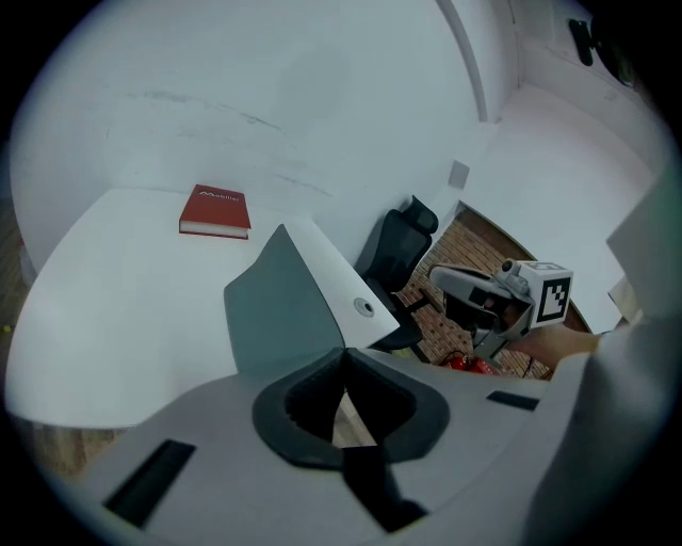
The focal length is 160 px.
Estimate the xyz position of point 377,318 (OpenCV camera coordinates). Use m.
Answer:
(0.096, 0.124, 0.410)

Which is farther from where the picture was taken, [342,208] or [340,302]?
[342,208]

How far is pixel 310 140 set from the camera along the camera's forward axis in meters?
0.475

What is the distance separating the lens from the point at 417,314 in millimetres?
1519

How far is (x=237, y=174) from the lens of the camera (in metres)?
0.432

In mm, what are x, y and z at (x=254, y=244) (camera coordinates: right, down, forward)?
(-223, -69, 379)

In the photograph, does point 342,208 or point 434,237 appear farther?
point 434,237

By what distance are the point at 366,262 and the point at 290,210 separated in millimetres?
799

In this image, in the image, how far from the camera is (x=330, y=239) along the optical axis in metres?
0.897

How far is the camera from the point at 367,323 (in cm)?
37.3

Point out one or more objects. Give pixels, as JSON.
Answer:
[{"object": "cover", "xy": [279, 308]}]

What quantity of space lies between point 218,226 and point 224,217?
1.63 inches

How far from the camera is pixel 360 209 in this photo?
853 mm

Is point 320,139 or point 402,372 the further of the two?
point 320,139

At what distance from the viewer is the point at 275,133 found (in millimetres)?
403

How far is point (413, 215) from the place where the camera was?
0.989 m

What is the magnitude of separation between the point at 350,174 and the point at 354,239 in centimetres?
42.1

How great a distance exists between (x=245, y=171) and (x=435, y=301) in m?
1.314
